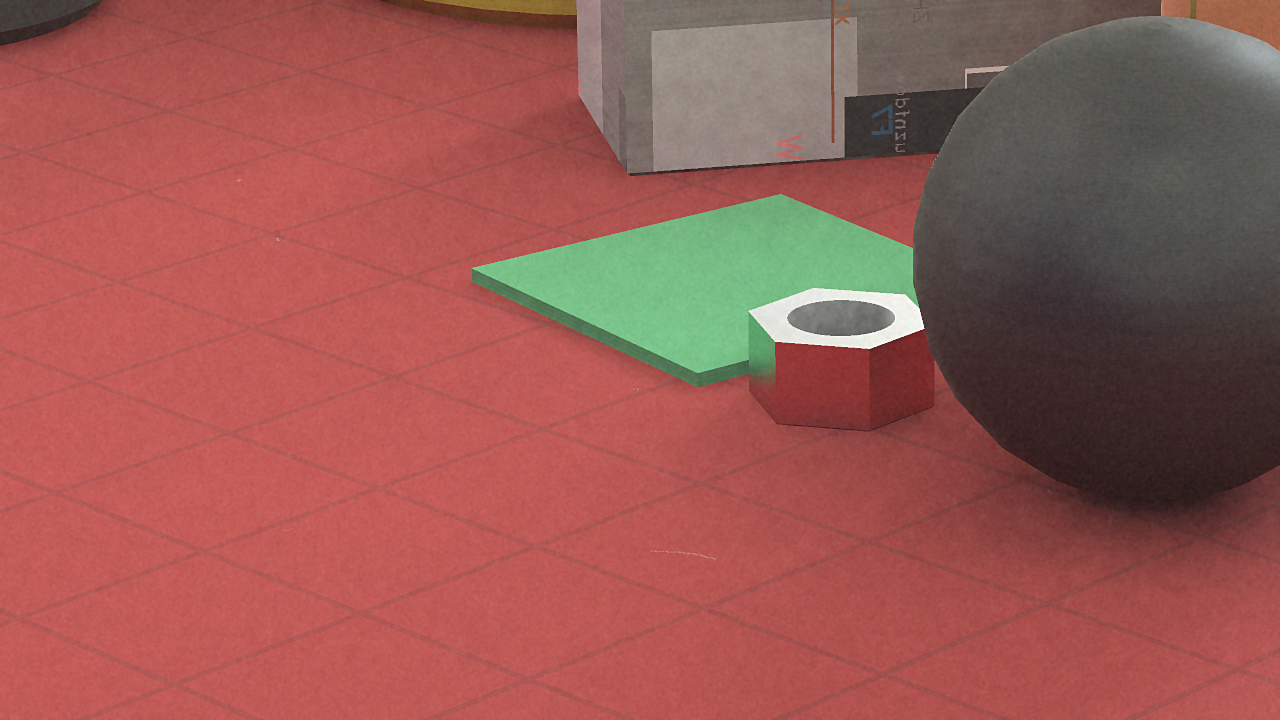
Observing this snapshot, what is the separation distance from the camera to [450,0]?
1000 millimetres

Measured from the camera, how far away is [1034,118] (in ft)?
2.398

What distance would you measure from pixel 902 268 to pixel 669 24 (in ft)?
0.247

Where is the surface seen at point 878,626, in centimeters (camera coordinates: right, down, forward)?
(3.3, 3.7, 71.6)

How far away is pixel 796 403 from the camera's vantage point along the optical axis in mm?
789

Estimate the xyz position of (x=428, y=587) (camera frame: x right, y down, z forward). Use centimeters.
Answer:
(-3.0, 3.2, 73.2)

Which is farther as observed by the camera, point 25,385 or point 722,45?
point 722,45

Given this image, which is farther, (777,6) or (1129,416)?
(777,6)

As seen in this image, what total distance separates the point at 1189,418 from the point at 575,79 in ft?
0.861

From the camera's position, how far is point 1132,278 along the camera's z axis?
28.31 inches

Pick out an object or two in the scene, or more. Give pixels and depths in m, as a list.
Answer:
- nut (840, 359): 0.785 m

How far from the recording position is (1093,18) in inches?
36.03

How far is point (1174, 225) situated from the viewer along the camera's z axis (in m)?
0.718

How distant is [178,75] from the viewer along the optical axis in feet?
3.190

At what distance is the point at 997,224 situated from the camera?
2.390 ft

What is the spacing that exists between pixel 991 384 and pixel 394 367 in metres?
0.121

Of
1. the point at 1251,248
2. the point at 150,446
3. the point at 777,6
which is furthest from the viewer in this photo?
the point at 777,6

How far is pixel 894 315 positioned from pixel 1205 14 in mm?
92
